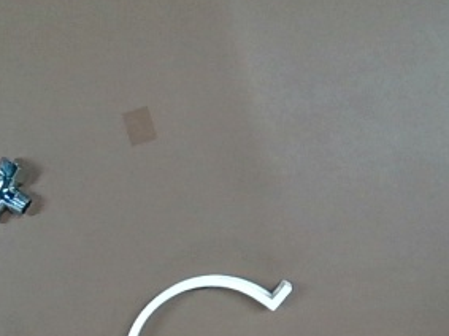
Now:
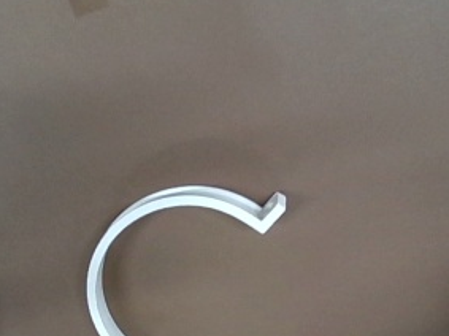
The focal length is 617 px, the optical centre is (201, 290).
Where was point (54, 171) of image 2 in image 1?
[104, 262]
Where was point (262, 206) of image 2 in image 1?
[271, 292]
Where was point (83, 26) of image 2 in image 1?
[137, 151]
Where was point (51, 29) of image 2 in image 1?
[112, 153]
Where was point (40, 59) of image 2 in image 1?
[101, 174]
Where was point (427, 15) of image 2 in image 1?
[391, 148]
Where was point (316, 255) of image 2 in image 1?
[317, 335]
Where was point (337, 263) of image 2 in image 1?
out of view
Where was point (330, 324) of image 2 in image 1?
out of view
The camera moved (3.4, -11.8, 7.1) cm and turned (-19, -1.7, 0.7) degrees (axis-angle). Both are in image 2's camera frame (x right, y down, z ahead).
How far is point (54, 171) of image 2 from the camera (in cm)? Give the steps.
In image 1: (104, 262)
Lens distortion: small
With the camera's turn undone = (104, 262) rotated by (19, 1.7, -0.7) degrees = (115, 48)
Shift in y = 48 − 171 = -123 px
Pixels from centre = 48 − 290 = -242 px
Depth = (focal length × move down − pixels from centre × move ahead) / shift = (617 × (-11.8) − (-242) × 7.1) / (-123) = (-7280.6 − (-1718.2)) / (-123) = -5562.4 / (-123) = 45.2 cm
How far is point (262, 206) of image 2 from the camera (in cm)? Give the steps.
In image 1: (271, 292)
Lens distortion: small
With the camera's turn undone = (271, 292) rotated by (19, 1.7, -0.7) degrees = (293, 78)
Shift in y = 78 − 206 = -128 px
Pixels from centre = 78 − 290 = -212 px
Depth = (focal length × move down − pixels from centre × move ahead) / shift = (617 × (-11.8) − (-212) × 7.1) / (-128) = (-7280.6 − (-1505.2)) / (-128) = -5775.4 / (-128) = 45.1 cm
